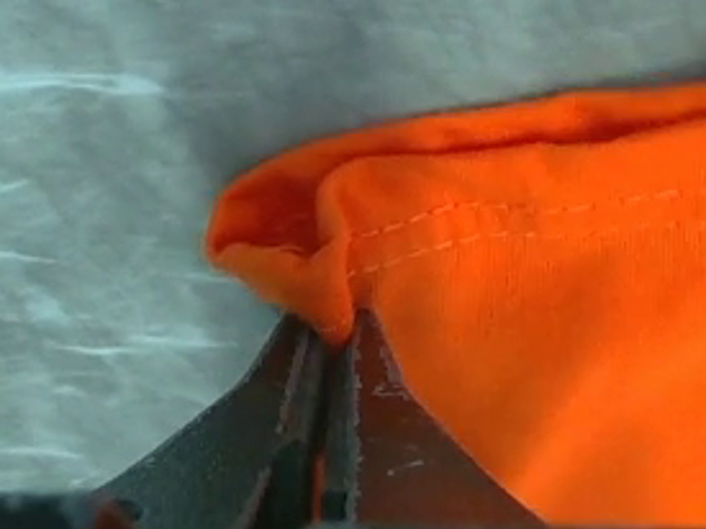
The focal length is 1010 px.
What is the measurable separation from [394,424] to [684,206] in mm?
68

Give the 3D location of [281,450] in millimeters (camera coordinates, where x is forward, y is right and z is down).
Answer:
(92, -6, 17)

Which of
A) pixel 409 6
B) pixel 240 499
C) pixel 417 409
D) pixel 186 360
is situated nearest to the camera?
pixel 240 499

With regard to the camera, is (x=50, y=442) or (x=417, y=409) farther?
(x=50, y=442)

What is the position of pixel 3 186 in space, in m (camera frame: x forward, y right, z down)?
(0.138, -0.048, -0.011)

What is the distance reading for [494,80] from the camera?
0.439ft

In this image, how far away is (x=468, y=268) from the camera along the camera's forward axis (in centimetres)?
14.7

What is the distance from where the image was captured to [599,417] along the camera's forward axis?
164mm

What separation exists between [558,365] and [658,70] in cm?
4.9

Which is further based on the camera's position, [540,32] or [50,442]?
[50,442]

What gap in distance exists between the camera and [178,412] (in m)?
0.16

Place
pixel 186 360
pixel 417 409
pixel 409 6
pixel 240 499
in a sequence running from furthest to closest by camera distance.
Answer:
pixel 186 360 > pixel 409 6 > pixel 417 409 > pixel 240 499

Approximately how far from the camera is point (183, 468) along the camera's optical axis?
8.8 centimetres

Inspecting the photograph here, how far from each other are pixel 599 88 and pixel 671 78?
1.0 centimetres

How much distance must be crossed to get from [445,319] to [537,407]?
0.077 ft

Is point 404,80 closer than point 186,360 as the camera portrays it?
Yes

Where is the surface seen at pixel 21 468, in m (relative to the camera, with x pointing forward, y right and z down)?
(0.167, -0.054, 0.033)

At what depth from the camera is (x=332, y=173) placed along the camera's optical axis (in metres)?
0.14

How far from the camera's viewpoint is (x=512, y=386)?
15.9 centimetres

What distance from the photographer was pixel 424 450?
0.302 feet

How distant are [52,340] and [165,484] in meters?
0.08

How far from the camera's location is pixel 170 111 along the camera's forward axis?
13.4cm
